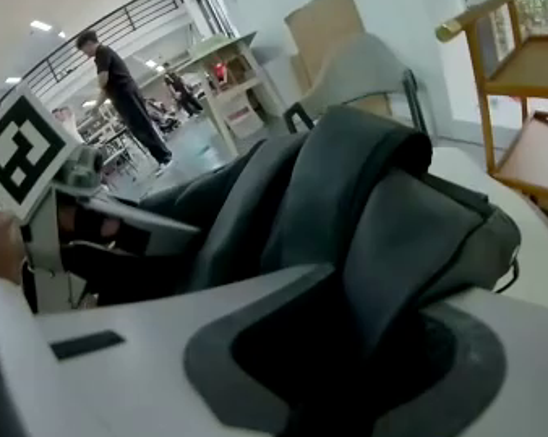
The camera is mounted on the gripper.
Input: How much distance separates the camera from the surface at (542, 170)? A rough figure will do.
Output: Approximately 31 centimetres.
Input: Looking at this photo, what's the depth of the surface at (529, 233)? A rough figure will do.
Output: Depth: 30 centimetres.
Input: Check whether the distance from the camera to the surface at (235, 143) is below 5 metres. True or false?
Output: True
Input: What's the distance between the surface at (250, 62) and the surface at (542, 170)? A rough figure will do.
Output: They're about 166 centimetres apart.
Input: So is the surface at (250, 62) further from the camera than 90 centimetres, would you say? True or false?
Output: True
